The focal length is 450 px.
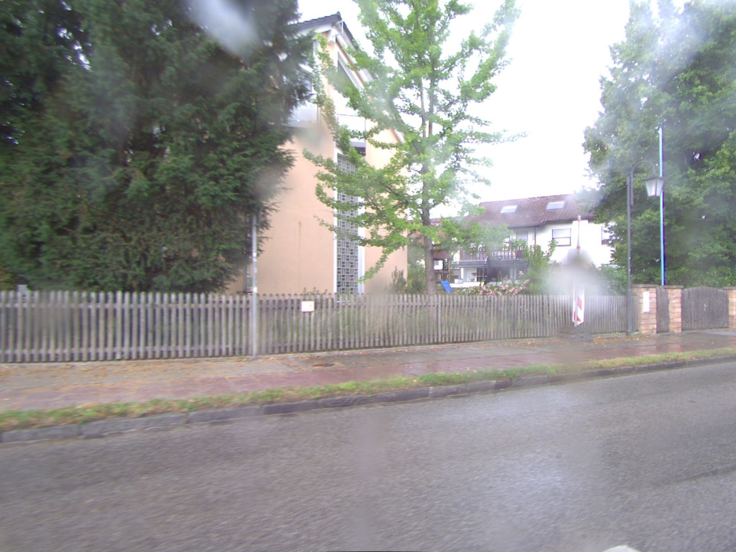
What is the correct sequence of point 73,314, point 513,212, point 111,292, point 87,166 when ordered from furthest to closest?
point 513,212
point 73,314
point 111,292
point 87,166

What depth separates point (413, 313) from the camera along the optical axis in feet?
30.0

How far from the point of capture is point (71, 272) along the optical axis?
6.77m

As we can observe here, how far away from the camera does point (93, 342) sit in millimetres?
6904

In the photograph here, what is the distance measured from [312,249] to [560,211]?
26.7m

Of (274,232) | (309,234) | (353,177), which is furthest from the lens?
(309,234)

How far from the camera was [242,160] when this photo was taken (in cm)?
706

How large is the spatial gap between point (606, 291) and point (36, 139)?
11.5m

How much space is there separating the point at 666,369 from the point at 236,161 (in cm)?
796

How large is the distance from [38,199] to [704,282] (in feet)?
64.8

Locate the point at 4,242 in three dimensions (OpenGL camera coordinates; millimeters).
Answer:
(-5169, 457, -6558)

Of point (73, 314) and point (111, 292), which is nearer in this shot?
point (111, 292)

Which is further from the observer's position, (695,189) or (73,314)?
(695,189)

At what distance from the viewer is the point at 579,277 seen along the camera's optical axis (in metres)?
11.1

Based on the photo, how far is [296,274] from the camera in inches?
612

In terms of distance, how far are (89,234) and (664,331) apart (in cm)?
1445

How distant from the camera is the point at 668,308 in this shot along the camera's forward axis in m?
14.0

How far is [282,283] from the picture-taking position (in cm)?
1507

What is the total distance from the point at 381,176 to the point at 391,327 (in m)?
3.12

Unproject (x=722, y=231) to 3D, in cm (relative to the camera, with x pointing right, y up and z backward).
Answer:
(1285, 156, -1614)

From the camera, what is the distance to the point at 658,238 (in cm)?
1633

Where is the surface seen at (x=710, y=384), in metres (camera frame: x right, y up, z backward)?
(5.02, -1.53, -6.54)
